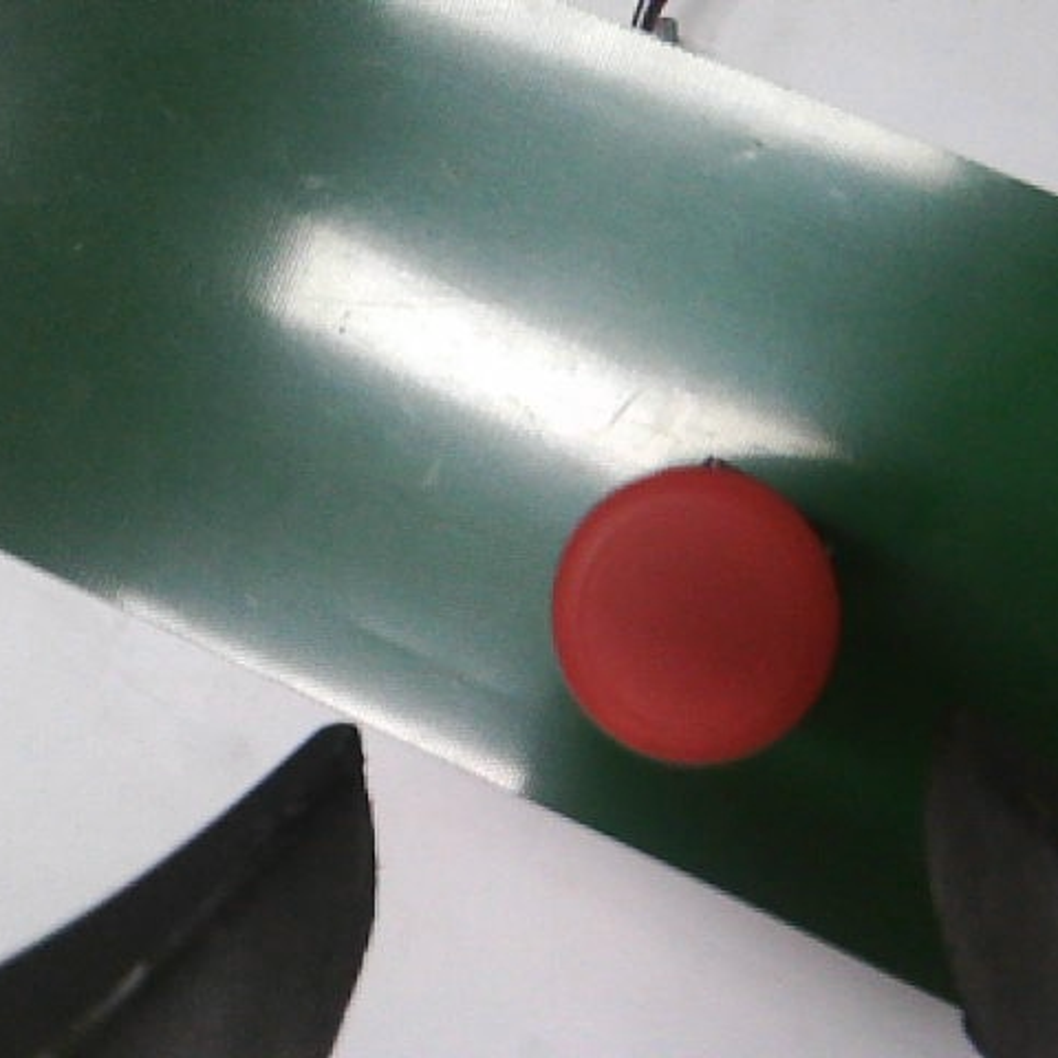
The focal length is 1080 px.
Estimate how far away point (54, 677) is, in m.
0.29
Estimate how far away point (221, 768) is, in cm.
29.6
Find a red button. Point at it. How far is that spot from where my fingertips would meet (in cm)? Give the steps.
Where the fingertips would meet: pixel (664, 799), depth ≈ 11.7 cm
Red button: pixel (697, 607), depth ≈ 13.6 cm
Forward = object depth - fingertip depth = 13.6 - 11.7 = 1.9 cm
Right of the fingertips ≈ 0.4 cm
Down from the fingertips ≈ -1.9 cm
Total distance = sqrt(forward^2 + right^2 + down^2) = sqrt(1.9^2 + 0.4^2 + (-1.9)^2) = 2.7 cm
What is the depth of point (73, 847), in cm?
29.3
